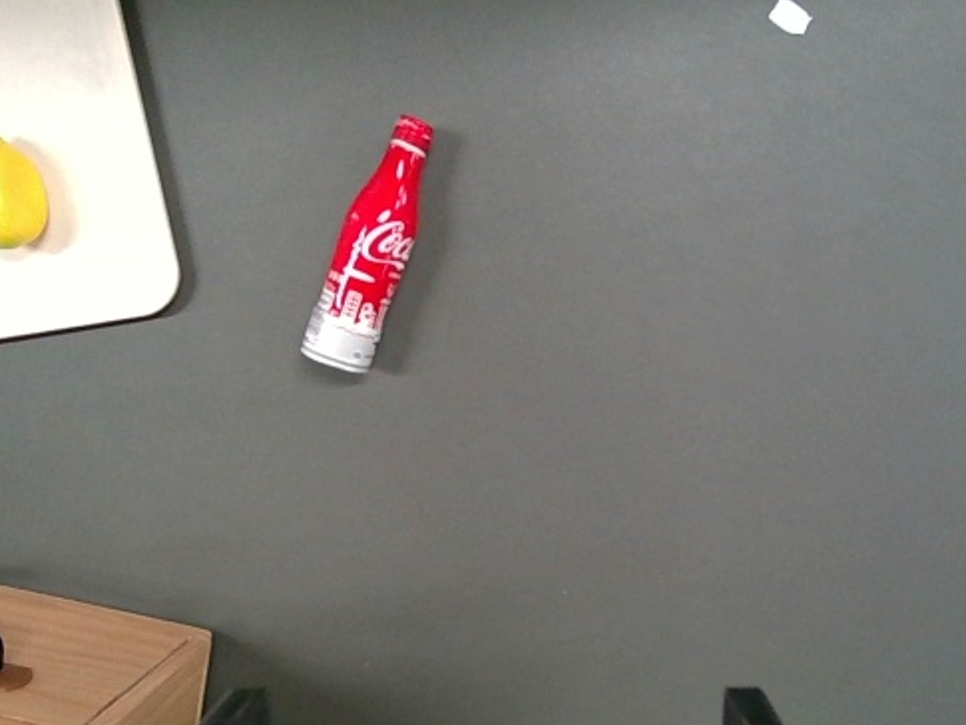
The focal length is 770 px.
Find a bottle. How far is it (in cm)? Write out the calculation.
Pixel: (379, 230)
Edges: (332, 364), (418, 120)
Apparent size = sqrt((418 - 332)^2 + (364 - 120)^2) = 259 px
True size: about 19.1 cm
Distance = focal length * true size / apparent size = 770 * 19.1 / 259 = 56.8 cm
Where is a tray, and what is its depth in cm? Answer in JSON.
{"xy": [12, 48], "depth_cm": 58.6}
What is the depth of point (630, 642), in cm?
65.1
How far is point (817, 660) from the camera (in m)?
0.649
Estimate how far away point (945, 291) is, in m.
0.593
